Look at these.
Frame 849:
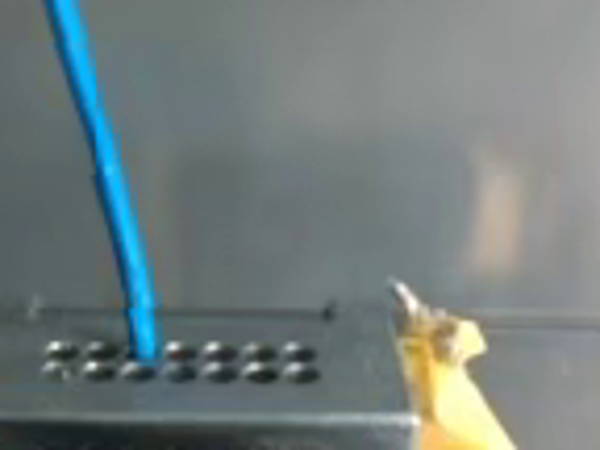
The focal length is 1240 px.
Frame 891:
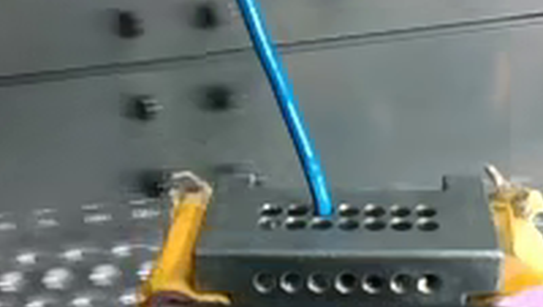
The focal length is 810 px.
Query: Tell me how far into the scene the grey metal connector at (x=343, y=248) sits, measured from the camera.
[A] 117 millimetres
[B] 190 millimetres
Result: [A]
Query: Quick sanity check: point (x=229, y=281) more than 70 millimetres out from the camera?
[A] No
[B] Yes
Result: [B]
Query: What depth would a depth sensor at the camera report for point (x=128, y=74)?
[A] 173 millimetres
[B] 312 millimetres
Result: [B]
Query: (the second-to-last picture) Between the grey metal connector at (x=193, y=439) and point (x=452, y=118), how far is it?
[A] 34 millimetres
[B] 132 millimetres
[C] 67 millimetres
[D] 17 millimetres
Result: [B]
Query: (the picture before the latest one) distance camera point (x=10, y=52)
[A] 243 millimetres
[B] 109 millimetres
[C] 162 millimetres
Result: [A]
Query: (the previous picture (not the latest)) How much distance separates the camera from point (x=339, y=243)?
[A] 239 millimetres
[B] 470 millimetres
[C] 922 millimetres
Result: [A]
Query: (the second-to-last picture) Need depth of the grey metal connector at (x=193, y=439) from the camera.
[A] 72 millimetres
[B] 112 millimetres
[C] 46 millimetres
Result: [B]
